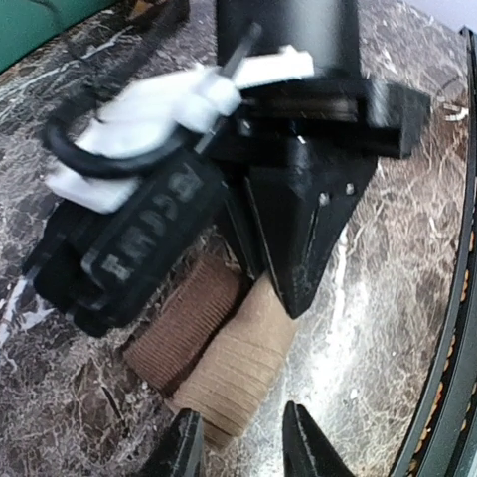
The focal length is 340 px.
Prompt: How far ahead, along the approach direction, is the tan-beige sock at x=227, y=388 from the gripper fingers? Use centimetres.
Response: That'd be 3.1 centimetres.

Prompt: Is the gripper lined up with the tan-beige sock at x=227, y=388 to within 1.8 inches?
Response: Yes.

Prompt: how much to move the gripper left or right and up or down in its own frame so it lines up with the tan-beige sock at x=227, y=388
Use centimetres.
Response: The gripper should go 0.6 centimetres to the left and 2.0 centimetres down.

